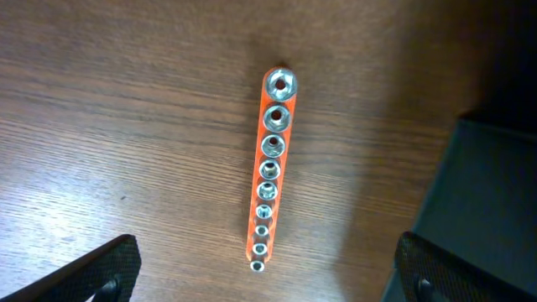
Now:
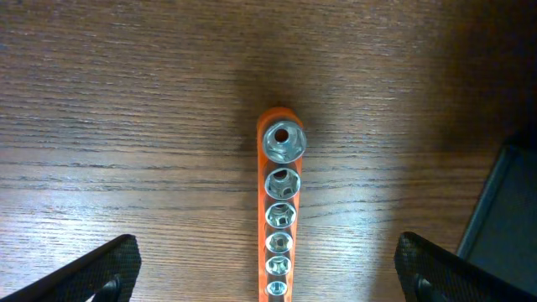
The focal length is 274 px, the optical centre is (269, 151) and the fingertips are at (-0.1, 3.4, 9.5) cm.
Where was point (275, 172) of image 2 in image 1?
[273, 110]
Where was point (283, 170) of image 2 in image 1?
[279, 109]
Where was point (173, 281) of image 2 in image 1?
[179, 207]
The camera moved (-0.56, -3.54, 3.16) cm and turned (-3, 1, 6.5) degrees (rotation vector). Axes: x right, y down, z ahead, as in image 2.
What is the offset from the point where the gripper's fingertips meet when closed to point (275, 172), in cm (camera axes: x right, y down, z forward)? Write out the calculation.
Match in image 1: (273, 110)
Lens distortion: small
With the camera's turn undone = (273, 110) rotated by (3, -1, -6.5) degrees = (263, 95)
Parallax in y = 95 − 172 = -77 px
Pixels from centre = 95 − 151 = -56 px
Depth = (focal length × move down − pixels from centre × move ahead) / parallax = (274 × (-3.54) − (-56) × 3.16) / (-77) = (-969.96 − (-176.96)) / (-77) = -793 / (-77) = 10.3 cm
Right of the camera = (x − centre x) × depth / focal length = (275 − 269) × 10.3 / 274 = 0.2 cm
Down from the camera = (y − centre y) × depth / focal length = (172 − 151) × 10.3 / 274 = 0.8 cm
Offset = (right, down, depth) − fingertips = (0.2, 0.8, 10.3) − (-0.1, 3.4, 9.5) = (0.3, -2.6, 0.8) cm
Between the fingers? no
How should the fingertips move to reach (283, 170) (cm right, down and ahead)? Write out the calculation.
Match in image 1: (279, 109)
Lens distortion: small
With the camera's turn undone = (279, 109) rotated by (3, -1, -6.5) degrees = (269, 94)
Parallax in y = 94 − 170 = -76 px
Pixels from centre = 94 − 151 = -57 px
Depth = (focal length × move down − pixels from centre × move ahead) / parallax = (274 × (-3.54) − (-57) × 3.16) / (-76) = (-969.96 − (-180.12)) / (-76) = -789.84 / (-76) = 10.4 cm
Right of the camera = (x − centre x) × depth / focal length = (283 − 269) × 10.4 / 274 = 0.5 cm
Down from the camera = (y − centre y) × depth / focal length = (170 − 151) × 10.4 / 274 = 0.7 cm
Offset = (right, down, depth) − fingertips = (0.5, 0.7, 10.4) − (-0.1, 3.4, 9.5) = (0.6, -2.7, 0.9) cm
Between the fingers? no
